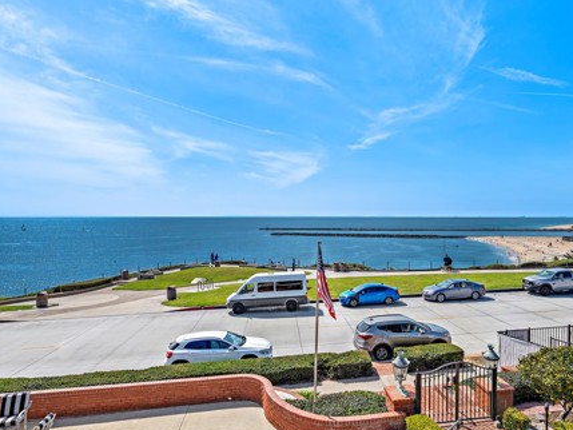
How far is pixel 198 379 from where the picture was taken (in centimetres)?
1110

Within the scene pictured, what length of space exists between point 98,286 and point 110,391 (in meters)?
27.6

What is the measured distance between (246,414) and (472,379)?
5.70 m

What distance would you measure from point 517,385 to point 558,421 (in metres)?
1.91

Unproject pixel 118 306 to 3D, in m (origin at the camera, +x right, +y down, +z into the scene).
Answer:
(-10.08, 5.69, 26.64)

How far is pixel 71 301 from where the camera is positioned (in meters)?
30.3

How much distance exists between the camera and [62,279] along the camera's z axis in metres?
73.9

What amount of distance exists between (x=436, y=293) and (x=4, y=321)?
933 inches

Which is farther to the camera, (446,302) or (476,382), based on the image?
(446,302)

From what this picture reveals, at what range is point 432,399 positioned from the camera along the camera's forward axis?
9.31 m

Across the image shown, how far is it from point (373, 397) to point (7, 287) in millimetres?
73998

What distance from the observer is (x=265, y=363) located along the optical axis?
1217 cm

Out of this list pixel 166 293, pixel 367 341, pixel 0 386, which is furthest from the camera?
pixel 166 293

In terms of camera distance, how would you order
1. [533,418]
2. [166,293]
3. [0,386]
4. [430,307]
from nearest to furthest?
1. [533,418]
2. [0,386]
3. [430,307]
4. [166,293]

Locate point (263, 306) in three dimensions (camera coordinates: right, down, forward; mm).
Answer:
(-1098, 5025, 22463)

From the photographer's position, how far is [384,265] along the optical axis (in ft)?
254

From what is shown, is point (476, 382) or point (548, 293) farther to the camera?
point (548, 293)

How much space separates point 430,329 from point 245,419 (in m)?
7.84

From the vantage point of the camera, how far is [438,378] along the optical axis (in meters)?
11.1

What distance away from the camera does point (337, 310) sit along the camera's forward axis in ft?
73.8

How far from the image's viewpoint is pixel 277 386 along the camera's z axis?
11.9 metres

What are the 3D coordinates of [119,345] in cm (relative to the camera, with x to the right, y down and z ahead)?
(-673, 542, 1789)

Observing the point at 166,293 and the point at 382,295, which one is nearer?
the point at 382,295
